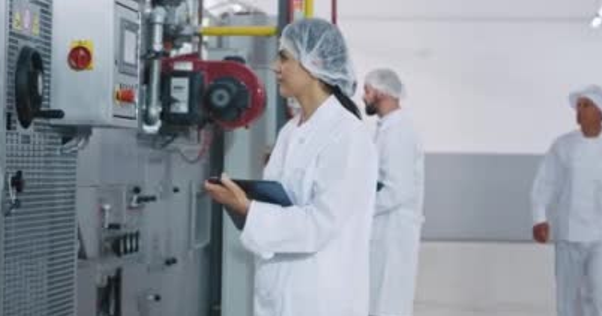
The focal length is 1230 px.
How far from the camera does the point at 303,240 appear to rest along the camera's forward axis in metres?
2.97

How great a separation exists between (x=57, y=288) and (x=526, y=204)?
13.4 metres

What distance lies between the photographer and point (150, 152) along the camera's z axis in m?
5.19

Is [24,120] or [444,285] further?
[444,285]

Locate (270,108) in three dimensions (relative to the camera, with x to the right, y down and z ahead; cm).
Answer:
(-17, -27, 664)

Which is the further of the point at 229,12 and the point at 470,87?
the point at 470,87

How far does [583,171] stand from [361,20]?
1062 cm

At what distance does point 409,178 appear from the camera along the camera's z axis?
544cm

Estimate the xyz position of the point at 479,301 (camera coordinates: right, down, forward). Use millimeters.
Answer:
(1429, 1149, 9826)

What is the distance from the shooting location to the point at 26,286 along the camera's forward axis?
3.52 m

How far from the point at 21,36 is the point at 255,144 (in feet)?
10.7

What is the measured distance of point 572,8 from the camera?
53.7 feet

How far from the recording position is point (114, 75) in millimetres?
3707

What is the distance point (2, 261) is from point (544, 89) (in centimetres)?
1378

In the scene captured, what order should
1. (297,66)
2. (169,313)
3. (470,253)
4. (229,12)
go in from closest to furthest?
(297,66) → (169,313) → (229,12) → (470,253)

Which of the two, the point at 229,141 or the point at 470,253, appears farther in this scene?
the point at 470,253

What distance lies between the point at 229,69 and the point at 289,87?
2546 mm

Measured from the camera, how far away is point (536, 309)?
9.40m

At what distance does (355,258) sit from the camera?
3106 mm

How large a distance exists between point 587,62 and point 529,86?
815 millimetres

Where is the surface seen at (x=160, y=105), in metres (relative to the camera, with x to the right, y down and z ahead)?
(-0.61, -0.23, 5.33)

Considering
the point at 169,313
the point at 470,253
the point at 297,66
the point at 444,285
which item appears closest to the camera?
the point at 297,66

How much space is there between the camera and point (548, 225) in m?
6.42
